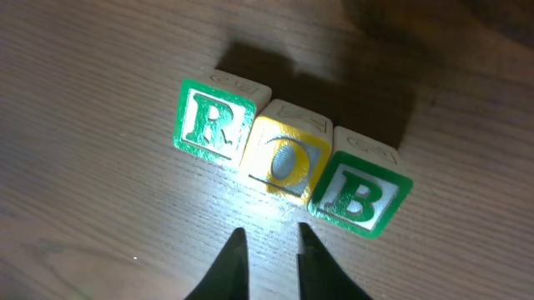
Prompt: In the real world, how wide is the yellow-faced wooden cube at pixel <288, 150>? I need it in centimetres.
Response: The yellow-faced wooden cube at pixel <288, 150>: about 3.0 cm.

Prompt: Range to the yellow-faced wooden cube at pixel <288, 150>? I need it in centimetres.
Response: Around 10.0 cm.

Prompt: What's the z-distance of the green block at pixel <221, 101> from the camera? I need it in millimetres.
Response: Depth: 100 mm.

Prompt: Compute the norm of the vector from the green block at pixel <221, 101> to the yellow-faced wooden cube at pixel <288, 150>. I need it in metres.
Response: Straight line: 0.031 m.

